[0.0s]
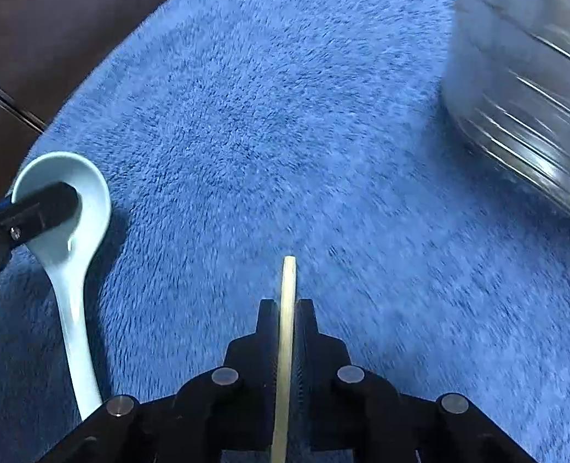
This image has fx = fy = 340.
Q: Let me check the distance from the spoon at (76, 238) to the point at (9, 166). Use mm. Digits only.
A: 201
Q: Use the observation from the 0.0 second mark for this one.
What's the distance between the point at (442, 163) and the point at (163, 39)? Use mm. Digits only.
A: 187
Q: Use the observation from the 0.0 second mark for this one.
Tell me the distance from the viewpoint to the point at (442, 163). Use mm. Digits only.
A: 127
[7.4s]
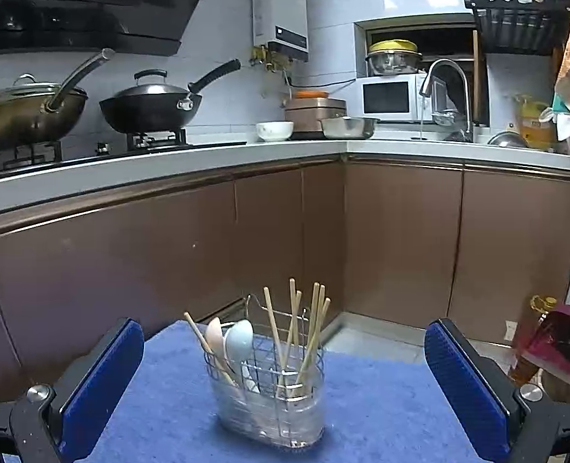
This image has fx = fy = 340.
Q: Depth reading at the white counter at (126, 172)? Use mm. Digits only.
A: 545
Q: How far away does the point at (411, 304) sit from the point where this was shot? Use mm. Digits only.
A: 1233
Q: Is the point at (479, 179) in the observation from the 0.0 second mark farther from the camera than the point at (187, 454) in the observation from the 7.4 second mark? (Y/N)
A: N
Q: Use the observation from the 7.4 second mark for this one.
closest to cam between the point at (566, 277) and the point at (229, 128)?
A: point at (566, 277)
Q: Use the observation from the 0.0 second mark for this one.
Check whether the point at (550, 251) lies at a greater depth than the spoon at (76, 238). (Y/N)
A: N
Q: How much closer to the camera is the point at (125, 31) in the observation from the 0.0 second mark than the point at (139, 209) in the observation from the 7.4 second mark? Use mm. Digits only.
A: 348
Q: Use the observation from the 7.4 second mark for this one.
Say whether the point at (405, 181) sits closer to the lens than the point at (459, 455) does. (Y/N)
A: N
